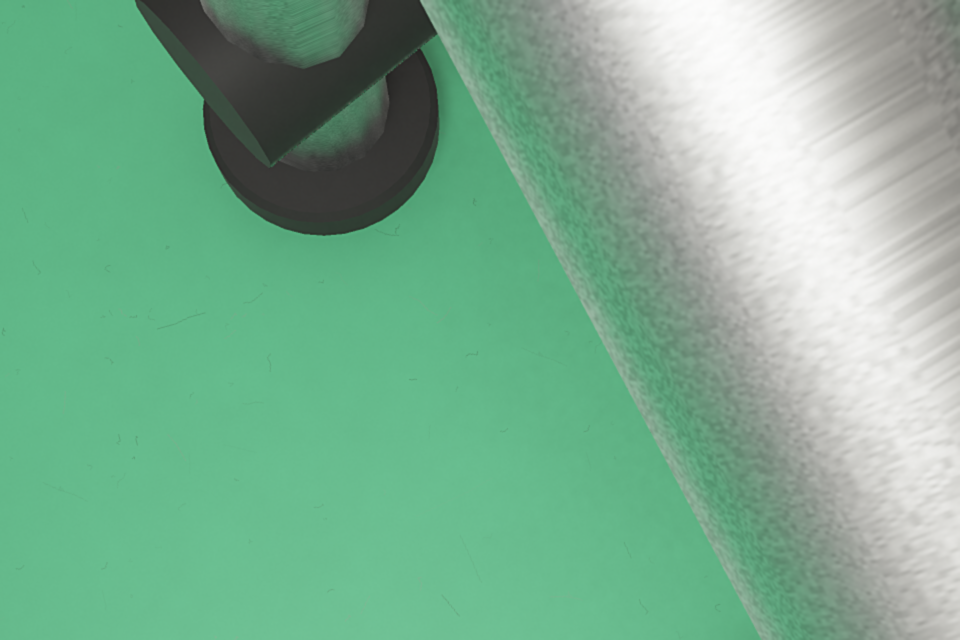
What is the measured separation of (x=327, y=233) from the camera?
2.719ft

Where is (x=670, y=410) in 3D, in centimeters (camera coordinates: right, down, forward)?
(2.6, 1.2, 21.9)

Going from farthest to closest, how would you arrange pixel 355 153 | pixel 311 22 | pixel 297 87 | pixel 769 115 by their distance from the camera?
pixel 355 153 → pixel 297 87 → pixel 311 22 → pixel 769 115

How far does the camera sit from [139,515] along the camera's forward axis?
2.654 ft

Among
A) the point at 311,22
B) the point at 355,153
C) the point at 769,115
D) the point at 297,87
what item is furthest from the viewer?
the point at 355,153

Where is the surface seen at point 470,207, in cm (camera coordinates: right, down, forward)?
(-0.5, -5.9, 84.0)

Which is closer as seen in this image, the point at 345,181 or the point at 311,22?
the point at 311,22

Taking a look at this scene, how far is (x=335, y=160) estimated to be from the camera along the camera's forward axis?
79.1 centimetres

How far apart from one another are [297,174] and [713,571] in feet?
0.944

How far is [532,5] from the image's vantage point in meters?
0.197

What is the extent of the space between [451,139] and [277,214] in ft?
0.343

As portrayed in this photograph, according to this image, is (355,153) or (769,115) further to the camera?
(355,153)

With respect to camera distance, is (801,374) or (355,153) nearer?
(801,374)

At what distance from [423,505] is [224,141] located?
209 mm

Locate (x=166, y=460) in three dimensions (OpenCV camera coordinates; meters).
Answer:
(-0.159, 0.071, 0.814)

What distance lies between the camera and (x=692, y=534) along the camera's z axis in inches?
31.80

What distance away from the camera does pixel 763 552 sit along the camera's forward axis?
0.720ft

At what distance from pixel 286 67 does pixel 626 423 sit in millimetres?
274

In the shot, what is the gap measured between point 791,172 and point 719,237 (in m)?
0.012

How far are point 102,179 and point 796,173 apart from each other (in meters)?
0.693

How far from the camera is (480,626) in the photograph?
799mm

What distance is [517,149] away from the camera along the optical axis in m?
0.215

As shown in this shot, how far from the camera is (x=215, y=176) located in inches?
33.19
